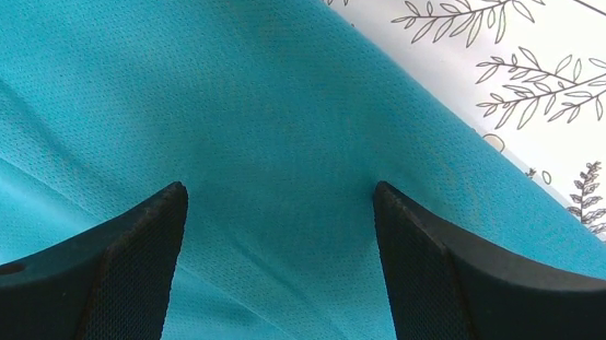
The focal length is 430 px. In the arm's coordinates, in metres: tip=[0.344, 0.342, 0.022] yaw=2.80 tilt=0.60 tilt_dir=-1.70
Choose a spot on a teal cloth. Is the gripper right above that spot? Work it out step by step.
Teal cloth: at (123, 50)
Going straight down, the gripper lands at: (280, 187)
Offset right in the image ≈ -0.054 m
Offset up in the image ≈ 0.048 m
Image right, in the arm's axes = (cos(yaw), sin(yaw)) = (cos(2.80), sin(2.80)) = (-0.942, 0.335)
Image up, in the arm's axes = (-sin(yaw), cos(yaw)) = (-0.335, -0.942)
Move = offset right × image right + offset up × image up = -0.054 × (-0.942, 0.335) + 0.048 × (-0.335, -0.942) = (0.035, -0.063) m
Target = tip + move = (0.344, 0.342) + (0.035, -0.063) = (0.379, 0.279) m
Length of the move = √(0.035² + (-0.063)²) = 0.072 m
Lined up (within 0.02 m)? 0.072 ≥ 0.02, so no
